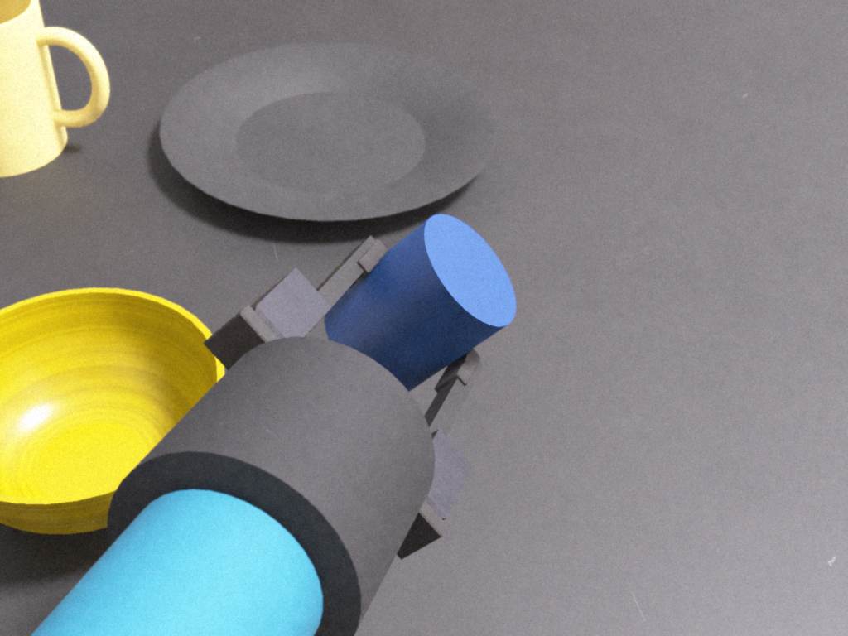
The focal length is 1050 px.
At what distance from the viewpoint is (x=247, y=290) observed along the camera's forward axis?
56.9cm

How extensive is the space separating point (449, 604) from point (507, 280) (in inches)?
5.36

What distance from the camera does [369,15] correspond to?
821mm

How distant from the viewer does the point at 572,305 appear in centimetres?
57.0

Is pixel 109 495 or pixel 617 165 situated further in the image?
pixel 617 165

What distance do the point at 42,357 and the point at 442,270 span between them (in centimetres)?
22.3

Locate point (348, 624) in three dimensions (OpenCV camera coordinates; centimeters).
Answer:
(-1.9, 7.5, 25.8)

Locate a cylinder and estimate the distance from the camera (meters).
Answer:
(426, 301), 0.364 meters

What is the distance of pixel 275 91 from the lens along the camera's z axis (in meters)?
0.71

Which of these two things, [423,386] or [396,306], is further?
[423,386]

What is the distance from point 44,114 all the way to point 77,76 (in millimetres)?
108

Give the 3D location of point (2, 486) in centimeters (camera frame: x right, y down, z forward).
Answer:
(-18.1, 7.2, 45.1)

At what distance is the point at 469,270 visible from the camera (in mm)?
378

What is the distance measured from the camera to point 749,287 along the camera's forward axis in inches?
23.17

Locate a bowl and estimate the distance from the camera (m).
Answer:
[89,398], 0.494 m

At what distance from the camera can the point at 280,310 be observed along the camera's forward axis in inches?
12.42

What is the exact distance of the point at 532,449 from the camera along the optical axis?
0.49 m

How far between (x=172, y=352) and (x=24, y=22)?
240 mm

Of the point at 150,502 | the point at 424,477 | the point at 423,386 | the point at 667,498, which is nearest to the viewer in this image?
the point at 150,502
